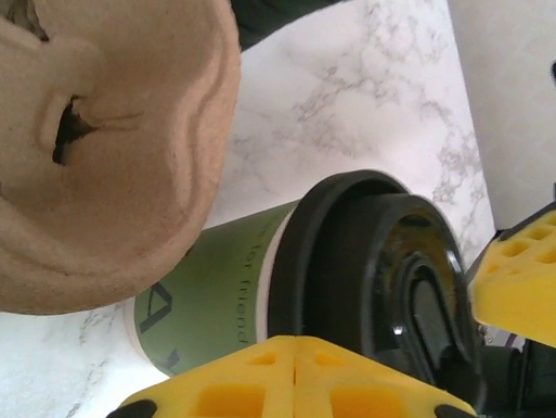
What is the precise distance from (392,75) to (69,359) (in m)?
0.351

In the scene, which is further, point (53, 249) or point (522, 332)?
point (522, 332)

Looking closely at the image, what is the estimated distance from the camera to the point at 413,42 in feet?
1.452

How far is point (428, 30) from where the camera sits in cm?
47.7

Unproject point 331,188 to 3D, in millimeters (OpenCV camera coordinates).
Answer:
(15, -6, 118)

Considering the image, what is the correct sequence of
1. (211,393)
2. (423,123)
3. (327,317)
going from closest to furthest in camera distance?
(211,393)
(327,317)
(423,123)

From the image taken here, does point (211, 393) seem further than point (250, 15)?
No

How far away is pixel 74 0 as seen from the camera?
11.9 centimetres

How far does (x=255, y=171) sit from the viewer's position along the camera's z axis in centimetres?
25.0

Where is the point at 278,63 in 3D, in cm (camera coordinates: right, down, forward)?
(0.0, -9.3, 27.7)

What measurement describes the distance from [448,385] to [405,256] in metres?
0.040

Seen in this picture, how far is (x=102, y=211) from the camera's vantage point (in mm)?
114

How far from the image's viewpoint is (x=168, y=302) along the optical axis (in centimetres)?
14.7

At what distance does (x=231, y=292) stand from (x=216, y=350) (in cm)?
1.9

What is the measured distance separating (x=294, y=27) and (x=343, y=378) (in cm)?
27.1

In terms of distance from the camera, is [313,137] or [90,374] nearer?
[90,374]

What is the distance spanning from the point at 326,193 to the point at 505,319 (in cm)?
8.9

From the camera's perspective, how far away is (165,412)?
0.061 meters

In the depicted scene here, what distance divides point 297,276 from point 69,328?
111mm

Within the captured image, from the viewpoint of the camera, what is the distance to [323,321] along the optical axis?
3.99 inches

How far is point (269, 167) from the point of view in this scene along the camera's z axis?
259mm

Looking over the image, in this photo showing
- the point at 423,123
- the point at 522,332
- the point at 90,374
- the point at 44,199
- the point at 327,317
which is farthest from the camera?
the point at 423,123

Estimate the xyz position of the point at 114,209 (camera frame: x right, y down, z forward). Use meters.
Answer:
(-0.043, 0.000, 0.114)
